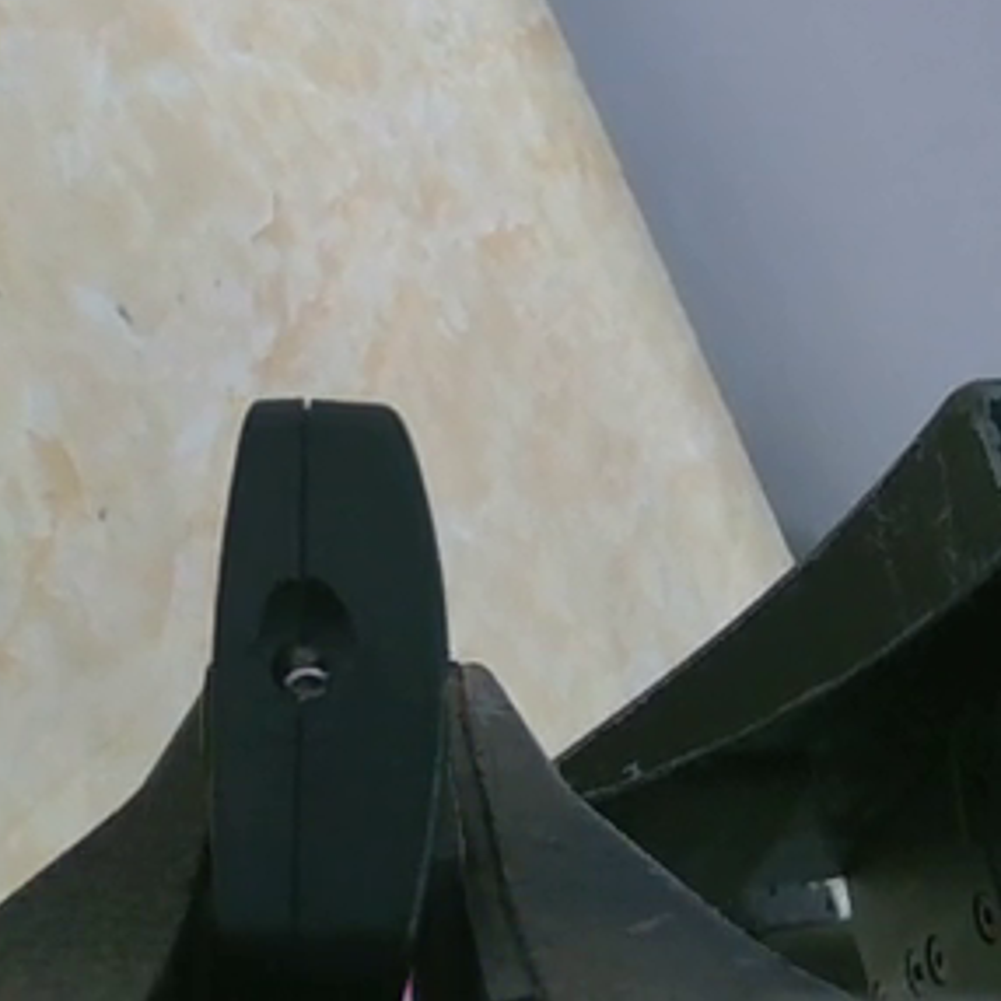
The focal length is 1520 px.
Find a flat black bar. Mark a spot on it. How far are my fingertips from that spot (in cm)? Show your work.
Where the fingertips would meet: pixel (361, 701), depth: about 14.9 cm
Flat black bar: pixel (323, 575), depth: about 8.8 cm
Ahead = object depth - fingertip depth = 8.8 - 14.9 = -6.1 cm
Right of the fingertips: about -0.2 cm
Down from the fingertips: about -1.5 cm
Straight-line distance = sqrt(ahead^2 + right^2 + down^2) = sqrt((-6.1)^2 + (-0.2)^2 + (-1.5)^2) = 6.3 cm
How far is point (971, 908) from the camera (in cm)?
18.1
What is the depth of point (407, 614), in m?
0.087
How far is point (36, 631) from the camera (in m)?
0.357
